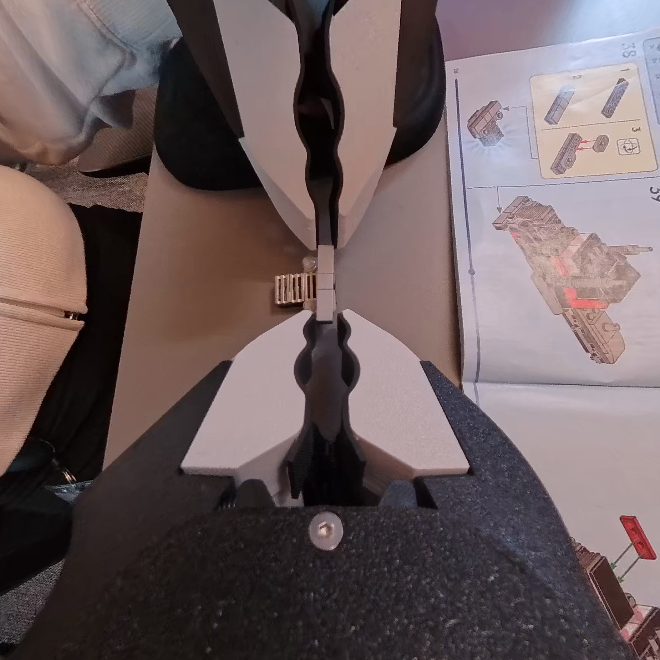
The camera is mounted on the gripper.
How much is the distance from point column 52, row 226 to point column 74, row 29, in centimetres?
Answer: 12.5 centimeters
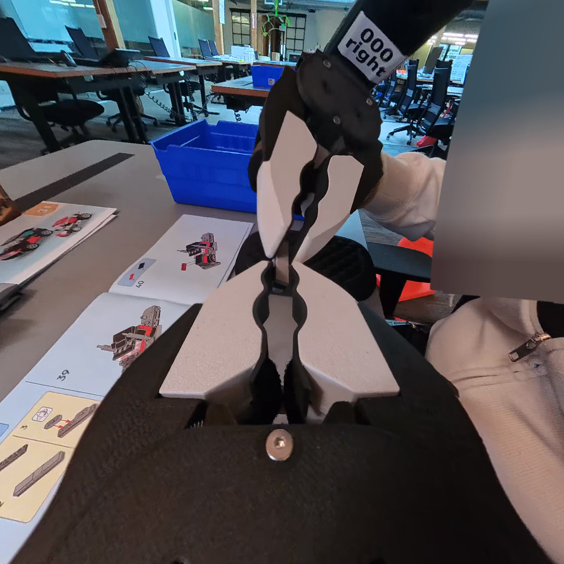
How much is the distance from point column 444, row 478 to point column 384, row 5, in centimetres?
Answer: 20.4 centimeters
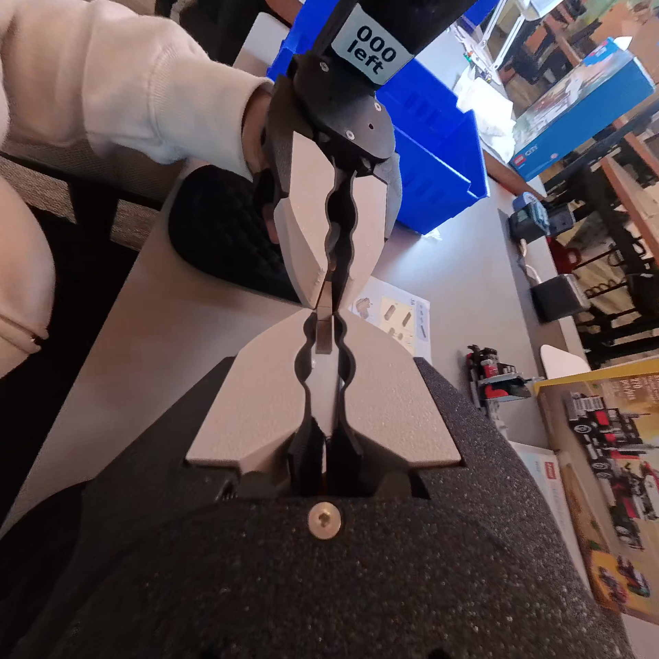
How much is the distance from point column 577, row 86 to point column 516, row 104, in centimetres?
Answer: 414.4 centimeters
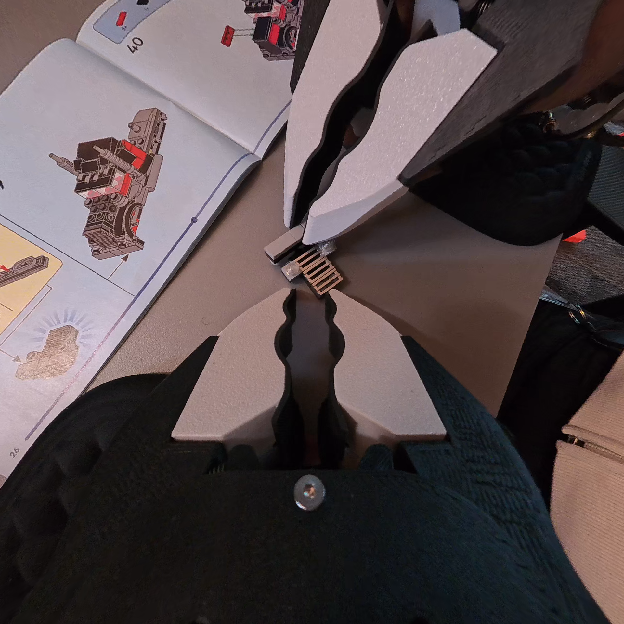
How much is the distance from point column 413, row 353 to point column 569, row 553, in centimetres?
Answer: 18.8 centimeters
